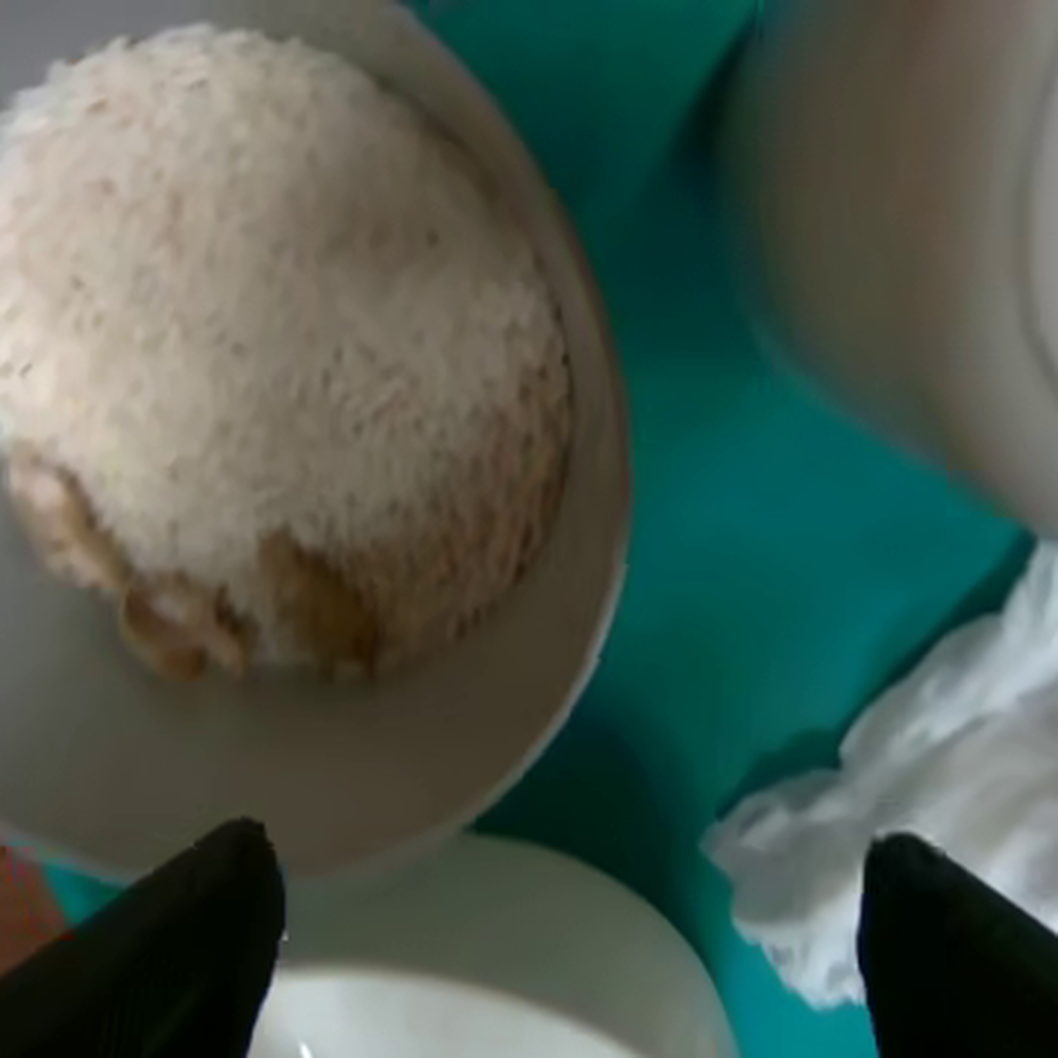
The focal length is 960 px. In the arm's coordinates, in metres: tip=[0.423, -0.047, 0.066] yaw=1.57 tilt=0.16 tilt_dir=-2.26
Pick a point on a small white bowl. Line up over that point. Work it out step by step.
Small white bowl: at (489, 953)
Going straight down, the gripper lands at: (619, 598)
Error right in the image ≈ -0.012 m
Error up in the image ≈ -0.033 m
Image right, in the arm's axes = (cos(yaw), sin(yaw)) = (cos(1.57), sin(1.57)) = (0.001, 1.000)
Image up, in the arm's axes = (-sin(yaw), cos(yaw)) = (-1.000, 0.001)
Move = error right · image right + error up · image up = -0.012 · (0.001, 1.000) + (-0.033) · (-1.000, 0.001) = (0.033, -0.012) m
Target = tip + move = (0.423, -0.047) + (0.033, -0.012) = (0.456, -0.059) m
Length of the move = √(0.033² + (-0.012)²) = 0.035 m
Lined up already (within 0.02 m)? 0.035 ≥ 0.02, so no
